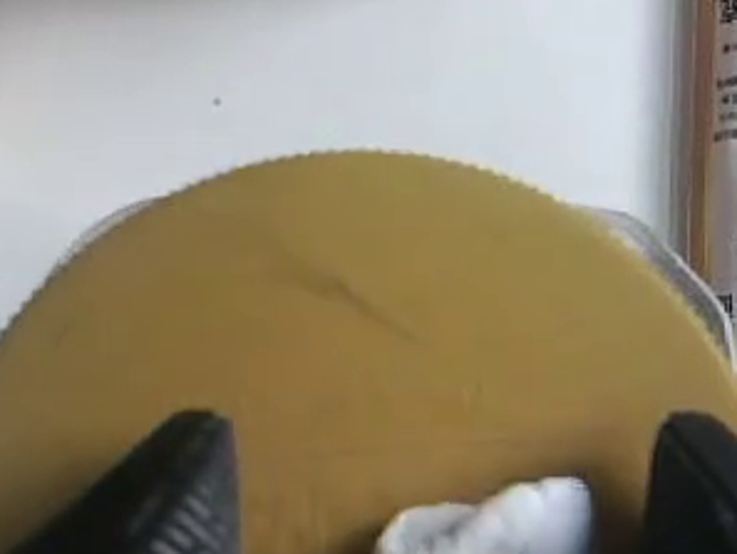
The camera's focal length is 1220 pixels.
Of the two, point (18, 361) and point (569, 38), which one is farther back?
Point (569, 38)
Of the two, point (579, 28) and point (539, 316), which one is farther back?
Point (579, 28)
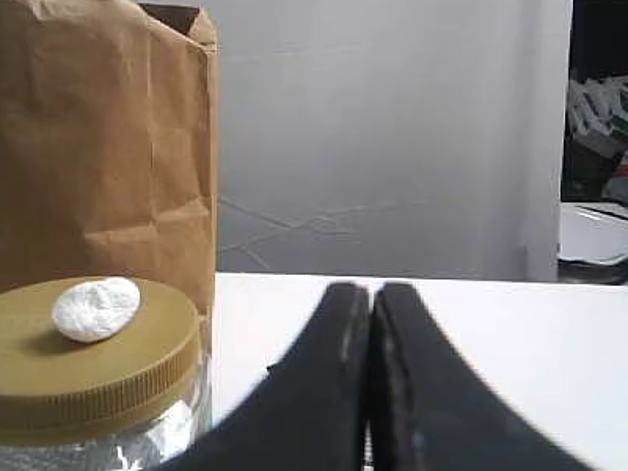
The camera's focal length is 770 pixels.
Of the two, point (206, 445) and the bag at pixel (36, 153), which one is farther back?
The bag at pixel (36, 153)
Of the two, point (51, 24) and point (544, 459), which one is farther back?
Point (51, 24)
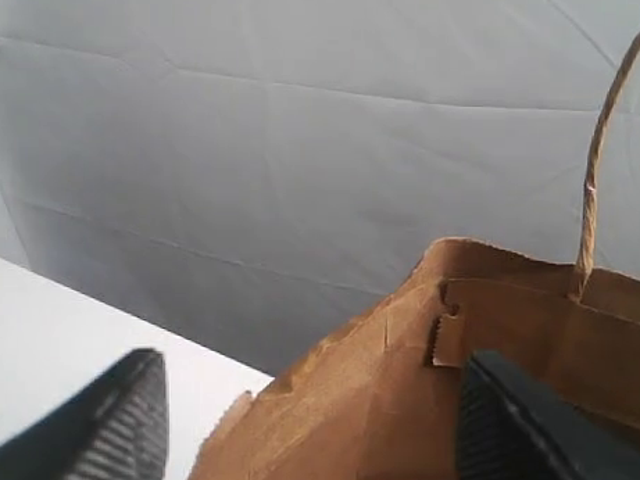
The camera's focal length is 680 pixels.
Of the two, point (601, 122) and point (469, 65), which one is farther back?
Point (469, 65)
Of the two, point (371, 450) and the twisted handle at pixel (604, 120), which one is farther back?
Point (371, 450)
